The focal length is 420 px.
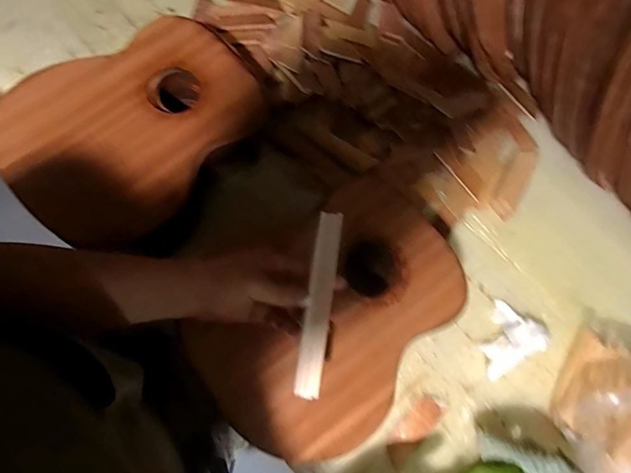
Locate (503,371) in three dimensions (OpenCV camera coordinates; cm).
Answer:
(23.3, 17.1, 56.3)

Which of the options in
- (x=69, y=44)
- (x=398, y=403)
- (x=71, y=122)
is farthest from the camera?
(x=69, y=44)

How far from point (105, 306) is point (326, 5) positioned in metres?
0.581

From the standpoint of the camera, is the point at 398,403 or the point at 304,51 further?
the point at 304,51

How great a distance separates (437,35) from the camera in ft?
2.146

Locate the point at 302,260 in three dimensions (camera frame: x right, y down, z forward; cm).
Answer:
(-1.5, 2.4, 42.0)

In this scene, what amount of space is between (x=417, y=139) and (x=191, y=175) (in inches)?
13.44

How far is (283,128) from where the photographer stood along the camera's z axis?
0.612 meters

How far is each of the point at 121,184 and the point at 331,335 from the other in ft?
0.940

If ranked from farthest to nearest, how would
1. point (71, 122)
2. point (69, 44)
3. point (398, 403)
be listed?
point (69, 44), point (398, 403), point (71, 122)

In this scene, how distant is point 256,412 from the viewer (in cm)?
40.6

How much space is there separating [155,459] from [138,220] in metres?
0.247

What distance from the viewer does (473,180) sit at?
645 millimetres

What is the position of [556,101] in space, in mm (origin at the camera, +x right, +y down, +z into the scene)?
(334, -190, 641)

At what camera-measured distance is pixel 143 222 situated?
1.458 feet

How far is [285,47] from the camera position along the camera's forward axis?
0.633 m

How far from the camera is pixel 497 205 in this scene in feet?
2.120

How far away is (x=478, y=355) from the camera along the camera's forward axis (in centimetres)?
58.1

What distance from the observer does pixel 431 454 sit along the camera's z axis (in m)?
0.542

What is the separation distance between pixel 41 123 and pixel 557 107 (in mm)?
690

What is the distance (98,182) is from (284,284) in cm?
24.3

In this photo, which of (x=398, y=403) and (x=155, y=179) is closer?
(x=155, y=179)

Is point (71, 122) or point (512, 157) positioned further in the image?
point (512, 157)
